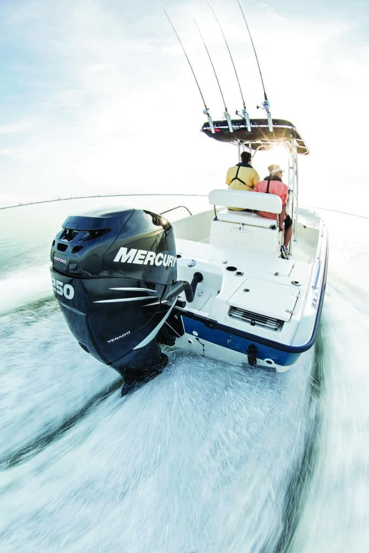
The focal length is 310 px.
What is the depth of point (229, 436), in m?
2.483
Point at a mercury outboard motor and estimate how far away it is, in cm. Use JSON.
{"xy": [117, 285], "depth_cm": 221.8}
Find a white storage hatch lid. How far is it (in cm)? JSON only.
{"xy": [266, 298], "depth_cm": 288.3}
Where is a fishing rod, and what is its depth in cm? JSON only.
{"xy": [206, 108], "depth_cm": 458.2}
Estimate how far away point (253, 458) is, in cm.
238.5
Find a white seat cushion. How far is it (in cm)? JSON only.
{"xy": [246, 200], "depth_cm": 374.4}
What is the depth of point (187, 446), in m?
2.396
